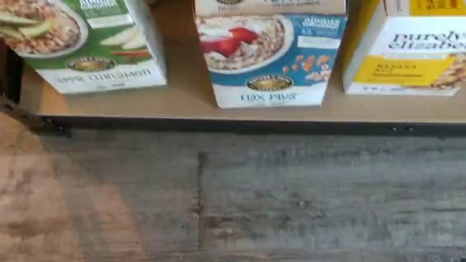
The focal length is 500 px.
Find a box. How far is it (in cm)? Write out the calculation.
Location: (270, 35)
Edges: (201, 44), (339, 44)
Apparent span = 339 - 201 = 138 px
Physical span ≈ 12.2 cm
Depth = focal length * physical span / apparent span = 500 * 12.2 / 138 = 44.2 cm
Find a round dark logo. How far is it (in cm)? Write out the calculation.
Location: (87, 64)
Edges: (68, 64), (115, 64)
Apparent span = 115 - 68 = 47 px
Physical span ≈ 4.7 cm
Depth = focal length * physical span / apparent span = 500 * 4.7 / 47 = 50.0 cm
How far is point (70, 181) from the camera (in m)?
0.665
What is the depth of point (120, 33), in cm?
46.1
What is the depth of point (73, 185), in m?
0.664
